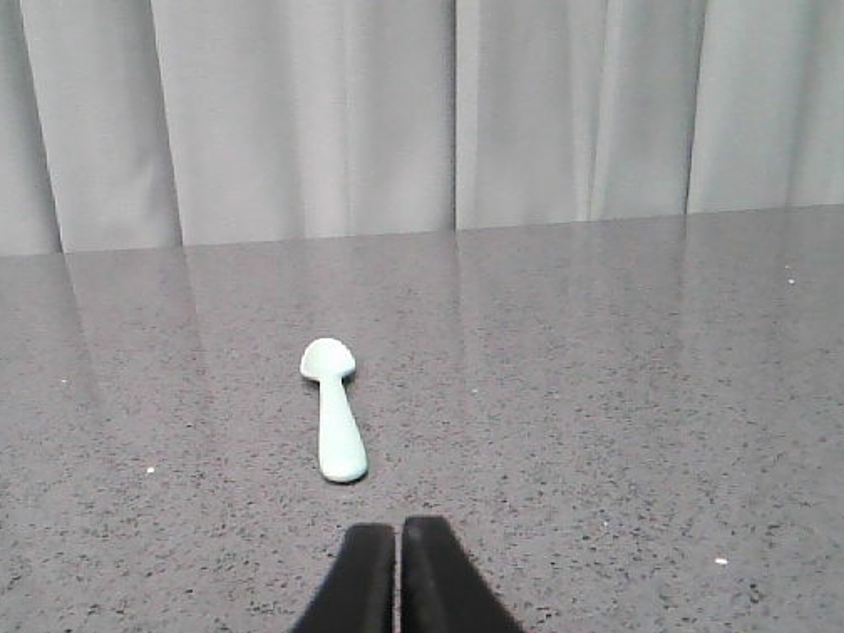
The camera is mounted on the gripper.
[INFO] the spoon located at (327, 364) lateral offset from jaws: left 0.031 meters
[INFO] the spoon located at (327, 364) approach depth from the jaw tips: 0.350 meters
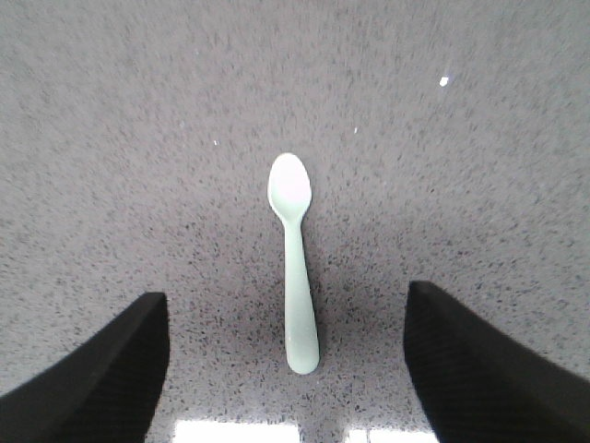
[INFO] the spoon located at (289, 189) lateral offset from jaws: right 0.008 meters
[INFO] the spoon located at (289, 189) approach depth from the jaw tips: 0.225 meters
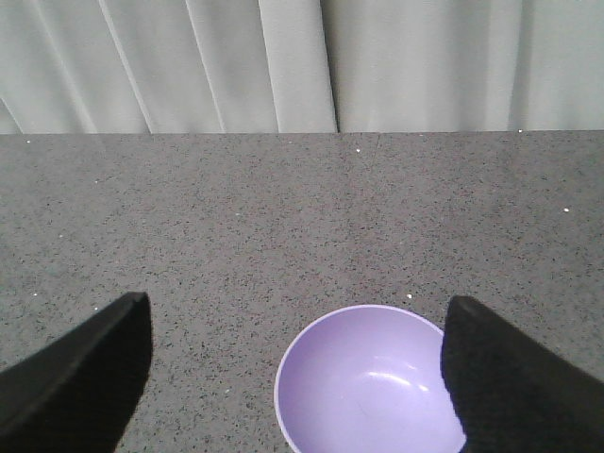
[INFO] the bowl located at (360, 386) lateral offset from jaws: right 0.047 meters
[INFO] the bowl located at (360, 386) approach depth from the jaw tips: 0.187 meters
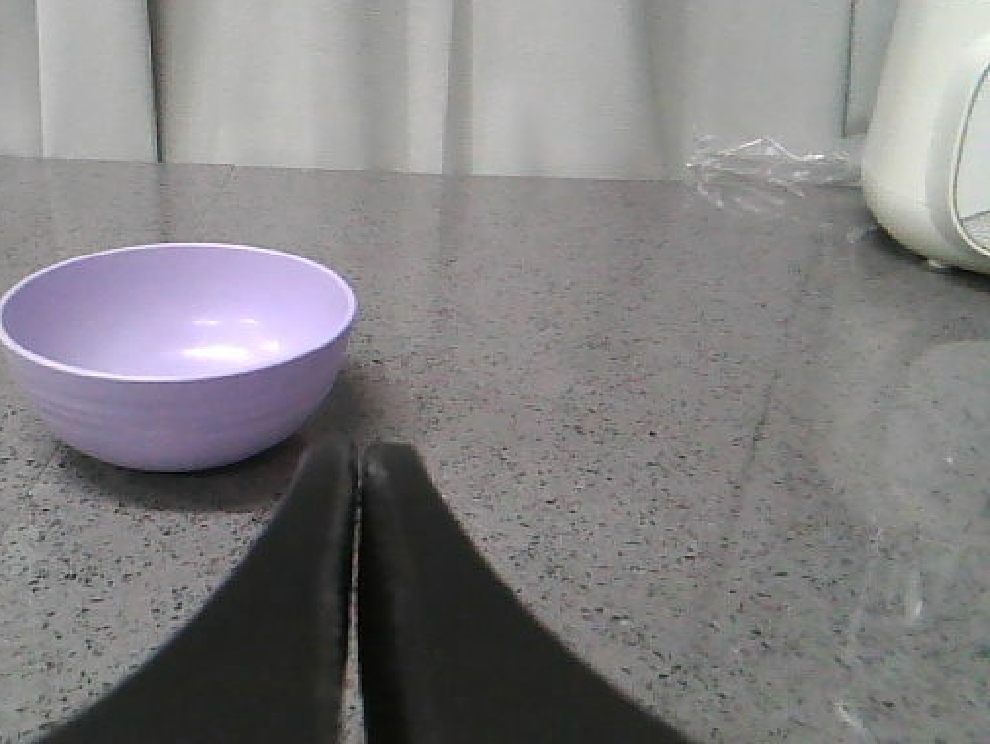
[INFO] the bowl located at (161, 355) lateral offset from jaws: left 0.082 meters
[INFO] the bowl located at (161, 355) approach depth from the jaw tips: 0.272 meters
